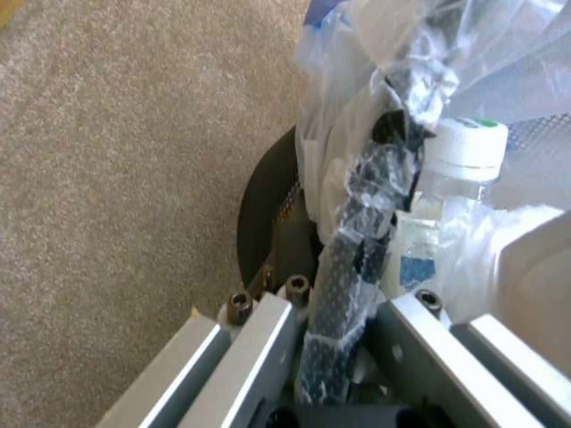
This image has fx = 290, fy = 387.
pixel (165, 150) camera range (meters) = 0.320
camera depth of pixel (157, 230) (meters) = 0.306
nearer item, pixel (75, 360) vs pixel (244, 53) = pixel (75, 360)
pixel (120, 53) distance from viewpoint (meters) = 0.315
d(pixel (43, 185), pixel (103, 235)) (meters) = 0.063
pixel (43, 185) camera distance (meters) = 0.273
